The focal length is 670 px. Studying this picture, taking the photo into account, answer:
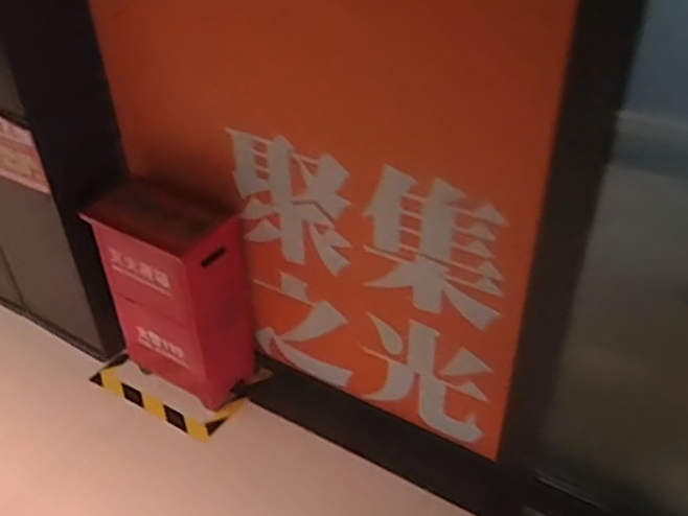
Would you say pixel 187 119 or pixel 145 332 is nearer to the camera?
pixel 187 119

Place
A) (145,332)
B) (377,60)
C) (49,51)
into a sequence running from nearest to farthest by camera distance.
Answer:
(377,60)
(49,51)
(145,332)

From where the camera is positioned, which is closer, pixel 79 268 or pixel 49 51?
pixel 49 51

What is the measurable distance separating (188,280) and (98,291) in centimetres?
35.3

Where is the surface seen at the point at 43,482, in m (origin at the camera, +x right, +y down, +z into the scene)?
(-0.721, 0.538, 1.597)

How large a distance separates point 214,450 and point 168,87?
870 millimetres

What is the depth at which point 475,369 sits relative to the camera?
1.41 metres

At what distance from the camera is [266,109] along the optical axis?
1373mm

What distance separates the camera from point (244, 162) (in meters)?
1.46

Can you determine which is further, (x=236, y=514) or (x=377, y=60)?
(x=236, y=514)

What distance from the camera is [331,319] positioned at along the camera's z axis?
5.158ft

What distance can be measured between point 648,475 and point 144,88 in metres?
1.37

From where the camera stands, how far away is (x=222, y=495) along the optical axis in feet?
5.18

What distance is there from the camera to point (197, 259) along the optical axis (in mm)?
1506

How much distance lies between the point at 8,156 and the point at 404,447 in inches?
46.73

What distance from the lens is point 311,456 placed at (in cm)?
160.6

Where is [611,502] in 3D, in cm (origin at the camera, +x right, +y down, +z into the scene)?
(56.3, 51.7, 140.4)

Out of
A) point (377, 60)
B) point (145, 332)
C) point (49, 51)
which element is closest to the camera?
point (377, 60)

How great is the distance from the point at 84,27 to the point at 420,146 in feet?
2.65

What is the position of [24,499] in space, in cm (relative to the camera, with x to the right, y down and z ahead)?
(-74.9, 56.7, 156.1)

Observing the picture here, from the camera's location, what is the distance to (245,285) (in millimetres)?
1631

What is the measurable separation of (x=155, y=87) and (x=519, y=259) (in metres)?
0.88

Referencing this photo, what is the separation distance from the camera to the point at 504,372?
1.38 m
